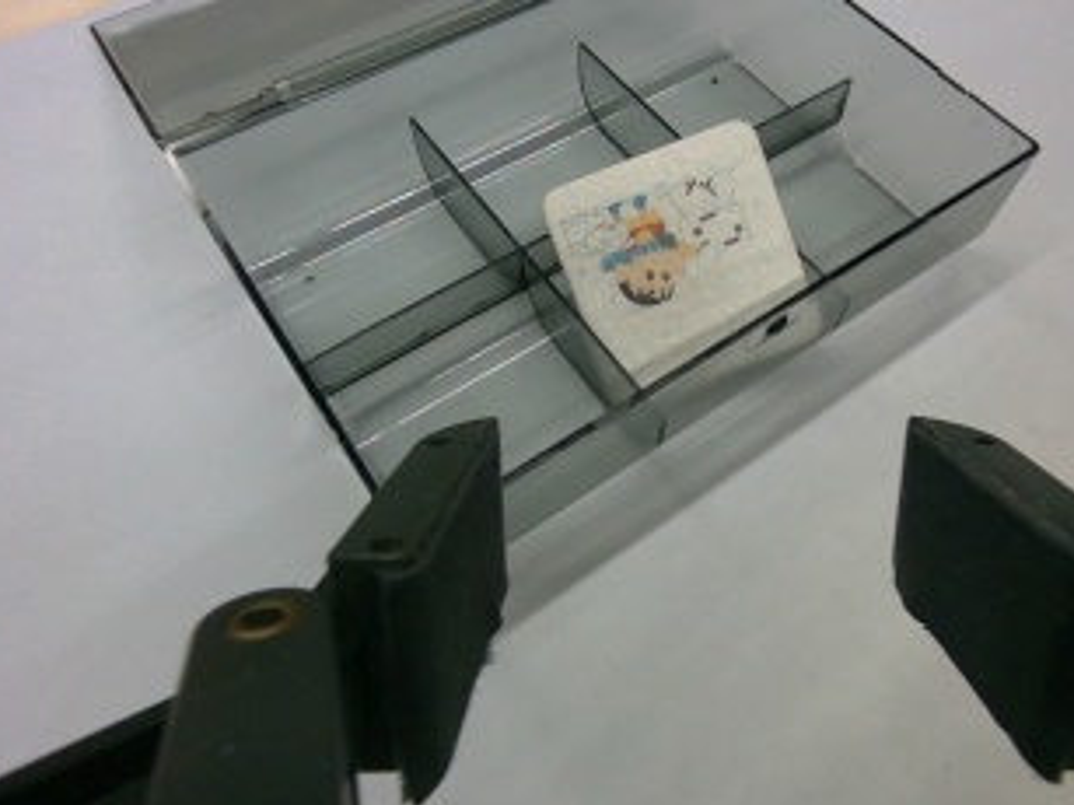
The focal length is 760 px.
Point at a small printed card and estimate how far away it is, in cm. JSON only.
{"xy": [669, 225], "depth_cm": 19.3}
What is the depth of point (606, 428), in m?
0.15
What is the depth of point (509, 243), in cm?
20.0
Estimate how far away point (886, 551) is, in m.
0.19
